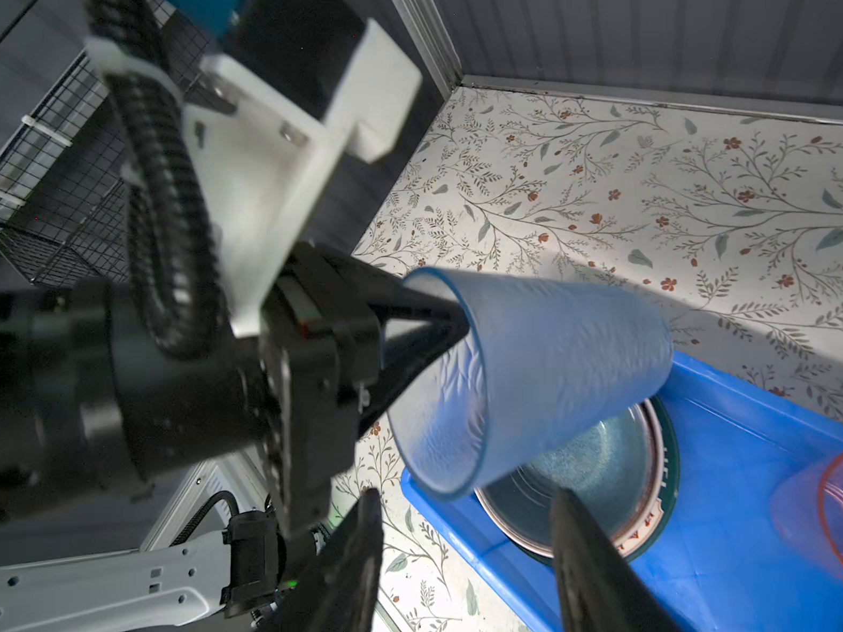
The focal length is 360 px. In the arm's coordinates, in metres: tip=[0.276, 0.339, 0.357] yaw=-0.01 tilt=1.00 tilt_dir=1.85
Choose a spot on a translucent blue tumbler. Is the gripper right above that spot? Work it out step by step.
Translucent blue tumbler: at (530, 368)
Spot straight below the gripper: (599, 501)
Gap right in the picture ≈ 0.013 m (as if seen from straight overhead; perspective puts the point's pixel left of the landing spot)
Gap up in the picture ≈ 0.043 m
Picture right, in the arm's axes = (cos(yaw), sin(yaw)) = (cos(-0.01), sin(-0.01)) = (1.000, -0.010)
Picture up, in the arm's axes = (-sin(yaw), cos(yaw)) = (0.010, 1.000)
Move = gap right × picture right + gap up × picture up = 0.013 × (1.000, -0.010) + 0.043 × (0.010, 1.000) = (0.013, 0.043) m
New position = tip + move = (0.276, 0.339) + (0.013, 0.043) = (0.289, 0.382) m
Length of the move = √(0.013² + 0.043²) = 0.045 m
Lined up (within 0.02 m)? 0.045 ≥ 0.02, so no
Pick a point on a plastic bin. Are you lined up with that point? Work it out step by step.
Plastic bin: at (753, 435)
Spot straight below the gripper: (599, 501)
Gap right in the picture ≈ 0.148 m
Gap up in the picture ≈ 0.050 m
Picture right, in the arm's axes = (cos(yaw), sin(yaw)) = (cos(-0.01), sin(-0.01)) = (1.000, -0.010)
Picture up, in the arm's axes = (-sin(yaw), cos(yaw)) = (0.010, 1.000)
Move = gap right × picture right + gap up × picture up = 0.148 × (1.000, -0.010) + 0.050 × (0.010, 1.000) = (0.148, 0.049) m
New position = tip + move = (0.276, 0.339) + (0.148, 0.049) = (0.424, 0.388) m
Length of the move = √(0.148² + 0.049²) = 0.156 m
Lined up (within 0.02 m)? 0.156 ≥ 0.02, so no
